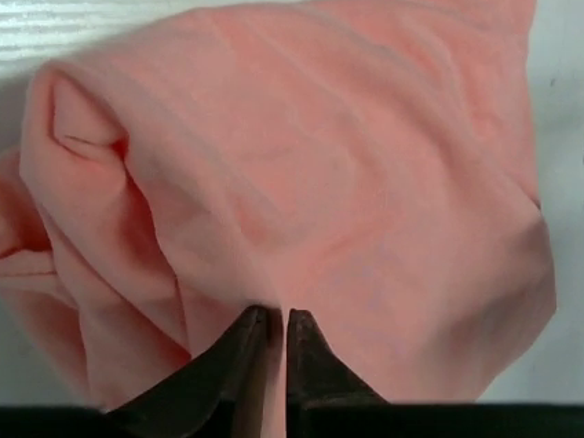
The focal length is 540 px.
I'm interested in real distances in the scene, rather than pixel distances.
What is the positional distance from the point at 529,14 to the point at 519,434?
0.839 feet

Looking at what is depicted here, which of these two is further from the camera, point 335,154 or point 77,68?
point 335,154

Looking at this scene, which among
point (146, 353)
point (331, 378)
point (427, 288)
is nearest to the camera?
point (331, 378)

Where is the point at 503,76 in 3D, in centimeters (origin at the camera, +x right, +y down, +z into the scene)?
(9.3, -6.2, 24.0)

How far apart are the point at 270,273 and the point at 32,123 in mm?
80

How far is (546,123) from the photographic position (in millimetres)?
334

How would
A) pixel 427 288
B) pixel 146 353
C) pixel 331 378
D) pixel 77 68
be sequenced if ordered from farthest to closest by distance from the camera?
1. pixel 427 288
2. pixel 146 353
3. pixel 77 68
4. pixel 331 378

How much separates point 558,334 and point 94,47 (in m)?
0.380

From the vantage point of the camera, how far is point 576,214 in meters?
0.381

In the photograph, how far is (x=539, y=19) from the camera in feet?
1.012

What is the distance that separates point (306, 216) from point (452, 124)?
74 mm

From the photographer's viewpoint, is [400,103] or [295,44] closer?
[295,44]

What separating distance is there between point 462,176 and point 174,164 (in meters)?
0.126

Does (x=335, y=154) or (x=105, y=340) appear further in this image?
(x=335, y=154)

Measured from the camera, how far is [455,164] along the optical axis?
218mm

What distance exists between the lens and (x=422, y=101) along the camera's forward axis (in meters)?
0.203

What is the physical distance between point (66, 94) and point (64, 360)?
0.081 meters

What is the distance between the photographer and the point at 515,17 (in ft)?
0.797

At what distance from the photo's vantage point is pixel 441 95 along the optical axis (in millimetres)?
215

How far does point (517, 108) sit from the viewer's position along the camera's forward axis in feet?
0.822

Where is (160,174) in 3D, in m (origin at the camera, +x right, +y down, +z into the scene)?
(-0.035, -0.012, 0.146)

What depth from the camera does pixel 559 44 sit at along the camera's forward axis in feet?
1.069

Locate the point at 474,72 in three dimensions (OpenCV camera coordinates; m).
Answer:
(0.076, -0.061, 0.229)
